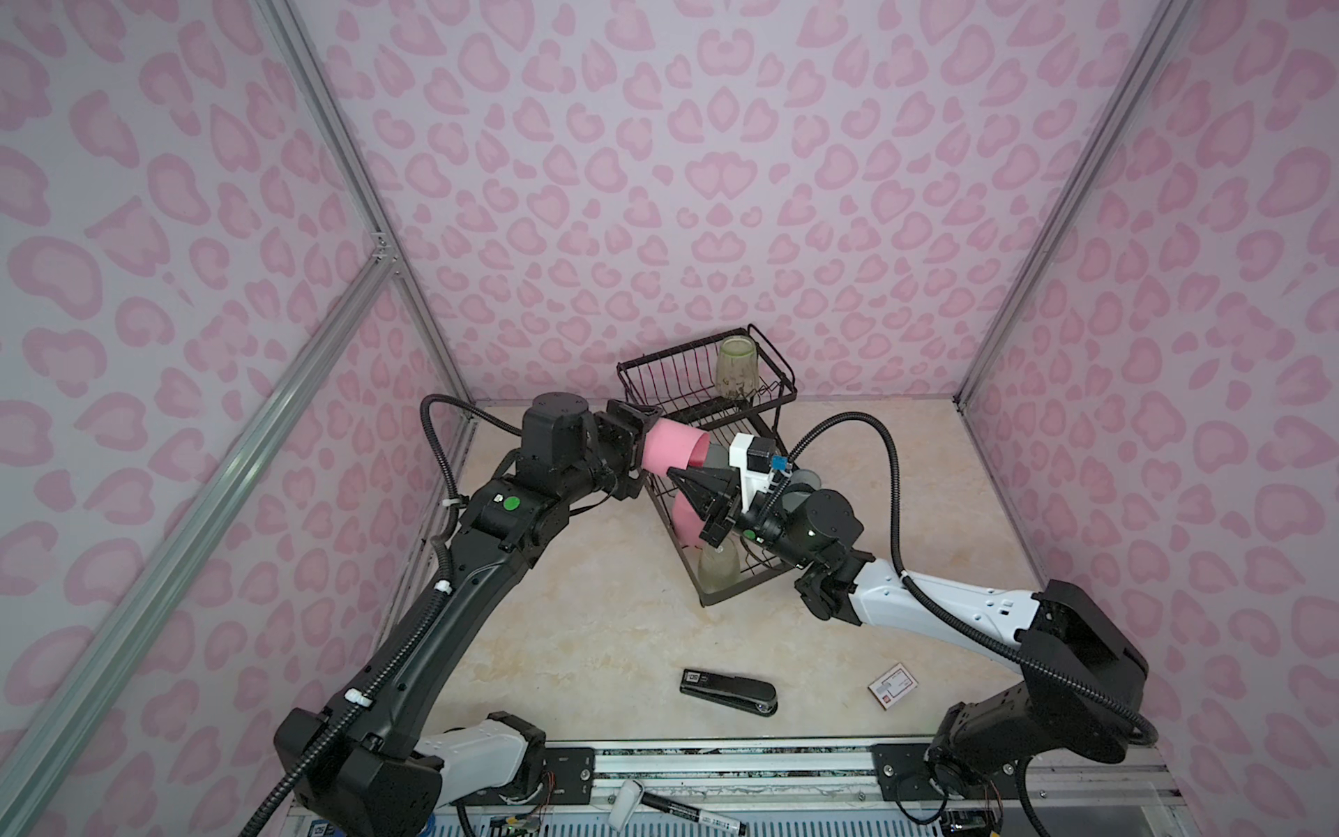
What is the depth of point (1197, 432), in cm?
71.6
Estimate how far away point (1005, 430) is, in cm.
113.0
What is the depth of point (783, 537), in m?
0.625
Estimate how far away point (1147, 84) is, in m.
0.749
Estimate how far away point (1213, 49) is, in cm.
67.2
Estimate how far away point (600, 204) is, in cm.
92.2
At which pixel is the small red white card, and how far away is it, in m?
(896, 683), 0.822 m
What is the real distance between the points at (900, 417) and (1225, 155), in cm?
65.0
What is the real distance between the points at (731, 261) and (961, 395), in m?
0.657
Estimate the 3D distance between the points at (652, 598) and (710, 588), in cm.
11.4
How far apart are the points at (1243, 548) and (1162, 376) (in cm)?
25.6
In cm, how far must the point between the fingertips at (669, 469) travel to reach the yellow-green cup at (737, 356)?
33.2
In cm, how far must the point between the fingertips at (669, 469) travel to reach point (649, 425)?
6.4
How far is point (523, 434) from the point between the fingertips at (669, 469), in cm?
20.4
